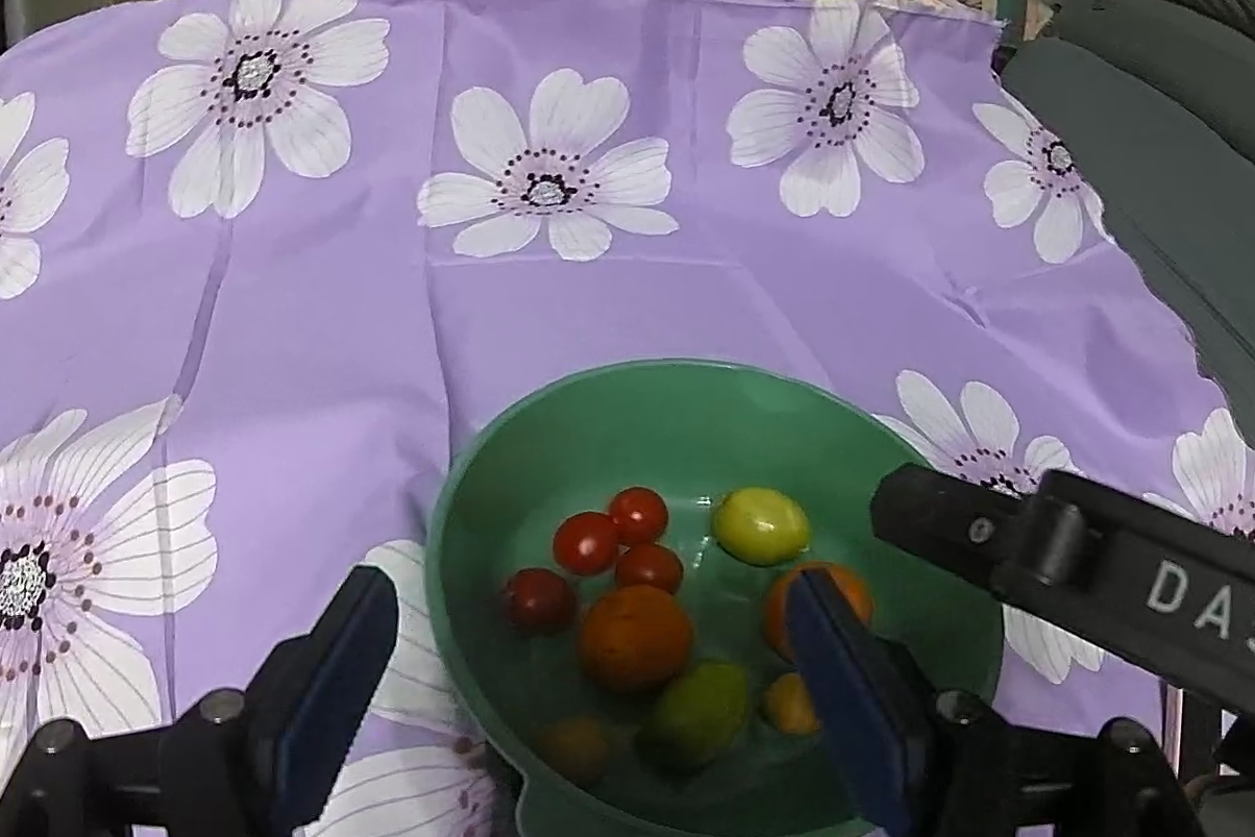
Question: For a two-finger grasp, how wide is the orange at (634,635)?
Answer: 4.2 cm.

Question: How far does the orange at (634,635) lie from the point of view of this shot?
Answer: 21.8 cm.

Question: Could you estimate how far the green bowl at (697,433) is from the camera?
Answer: 29.1 cm.

